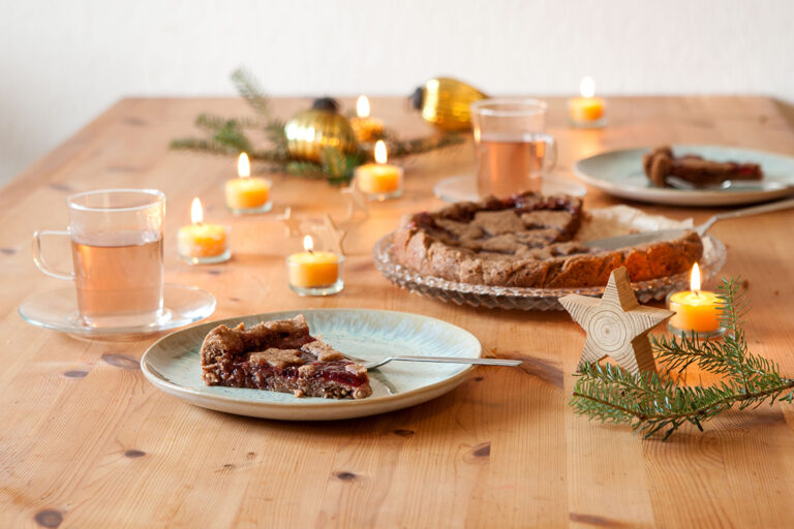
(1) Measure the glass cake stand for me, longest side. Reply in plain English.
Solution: The longest side of the glass cake stand is approximately 253 mm.
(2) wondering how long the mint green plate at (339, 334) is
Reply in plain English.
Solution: Measured along its longest side, the mint green plate at (339, 334) is about 229 mm.
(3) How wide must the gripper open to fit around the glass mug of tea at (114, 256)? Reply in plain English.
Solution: Side to side, the width of the glass mug of tea at (114, 256) is about 96 mm.
